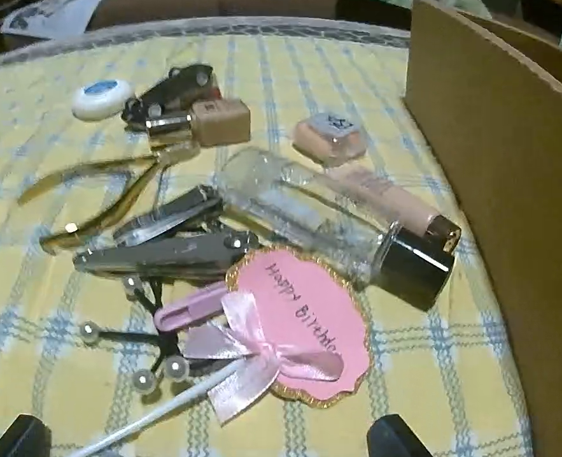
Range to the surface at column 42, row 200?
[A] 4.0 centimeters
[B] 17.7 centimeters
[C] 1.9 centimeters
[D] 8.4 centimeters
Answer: B
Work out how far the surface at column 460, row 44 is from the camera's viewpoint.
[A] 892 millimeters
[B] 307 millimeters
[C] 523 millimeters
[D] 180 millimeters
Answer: D
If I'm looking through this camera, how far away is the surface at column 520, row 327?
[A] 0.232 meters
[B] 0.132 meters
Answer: B
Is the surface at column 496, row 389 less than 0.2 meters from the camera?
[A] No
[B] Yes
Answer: B
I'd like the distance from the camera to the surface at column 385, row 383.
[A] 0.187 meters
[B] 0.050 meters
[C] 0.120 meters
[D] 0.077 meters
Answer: C
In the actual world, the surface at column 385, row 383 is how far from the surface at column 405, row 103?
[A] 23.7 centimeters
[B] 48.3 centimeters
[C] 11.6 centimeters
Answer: A
